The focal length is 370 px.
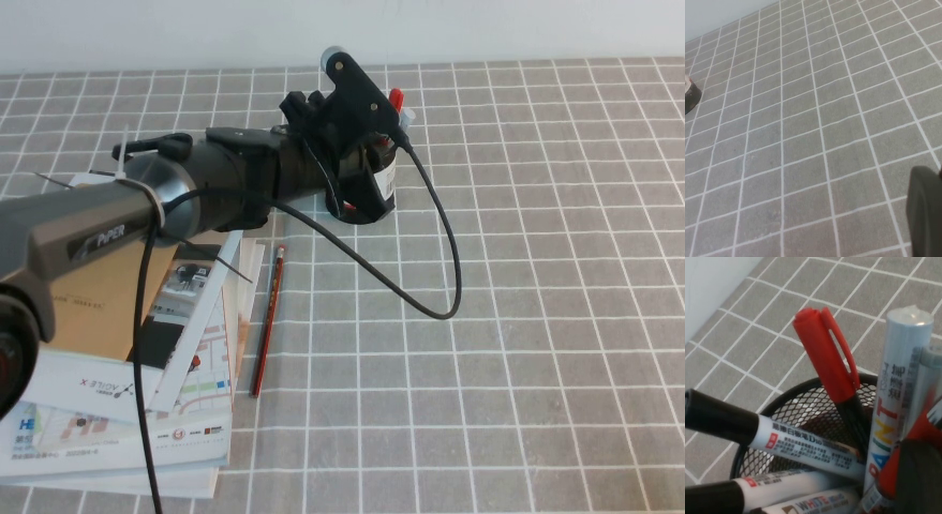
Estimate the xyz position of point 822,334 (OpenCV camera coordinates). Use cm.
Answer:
(0.3, -2.0, 14.3)

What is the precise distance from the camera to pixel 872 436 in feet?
0.47

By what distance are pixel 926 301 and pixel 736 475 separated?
21.5 cm

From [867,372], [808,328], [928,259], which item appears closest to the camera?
[808,328]

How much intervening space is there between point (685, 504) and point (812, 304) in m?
0.26

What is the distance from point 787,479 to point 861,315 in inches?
7.85

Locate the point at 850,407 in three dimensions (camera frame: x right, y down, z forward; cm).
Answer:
(1.5, 0.9, 15.5)

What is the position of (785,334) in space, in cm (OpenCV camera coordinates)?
(-2.5, -4.7, 34.1)

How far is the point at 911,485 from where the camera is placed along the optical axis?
9.3 cm

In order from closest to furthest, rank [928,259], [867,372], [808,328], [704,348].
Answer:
1. [808,328]
2. [867,372]
3. [928,259]
4. [704,348]

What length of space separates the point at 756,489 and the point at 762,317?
0.25m

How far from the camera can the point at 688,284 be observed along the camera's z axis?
0.37 m

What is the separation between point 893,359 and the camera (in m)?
0.12

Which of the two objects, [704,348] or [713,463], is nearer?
[713,463]

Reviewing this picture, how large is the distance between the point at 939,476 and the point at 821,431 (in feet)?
0.29

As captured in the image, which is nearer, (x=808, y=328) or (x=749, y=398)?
(x=808, y=328)

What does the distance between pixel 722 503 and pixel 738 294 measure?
31.1cm

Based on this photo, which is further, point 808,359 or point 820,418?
point 808,359

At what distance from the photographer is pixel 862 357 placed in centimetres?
29.6

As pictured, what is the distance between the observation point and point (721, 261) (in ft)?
1.28

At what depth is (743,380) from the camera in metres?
0.33

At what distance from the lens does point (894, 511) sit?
13.6cm

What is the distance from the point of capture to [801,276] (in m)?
0.38
